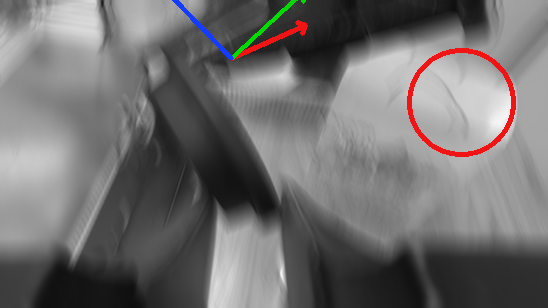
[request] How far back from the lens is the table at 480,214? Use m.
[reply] 0.670
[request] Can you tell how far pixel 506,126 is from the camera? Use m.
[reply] 0.429
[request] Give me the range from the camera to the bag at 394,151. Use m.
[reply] 0.501
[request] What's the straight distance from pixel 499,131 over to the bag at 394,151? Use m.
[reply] 0.126
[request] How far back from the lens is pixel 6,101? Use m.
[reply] 0.680
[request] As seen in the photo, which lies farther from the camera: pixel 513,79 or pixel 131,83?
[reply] pixel 513,79
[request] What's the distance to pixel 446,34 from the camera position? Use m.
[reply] 0.831
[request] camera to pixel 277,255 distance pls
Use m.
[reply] 0.564
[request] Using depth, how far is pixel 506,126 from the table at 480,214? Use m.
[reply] 0.304
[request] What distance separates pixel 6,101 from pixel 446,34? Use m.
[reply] 1.017
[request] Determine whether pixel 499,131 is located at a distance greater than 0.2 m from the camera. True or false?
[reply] true
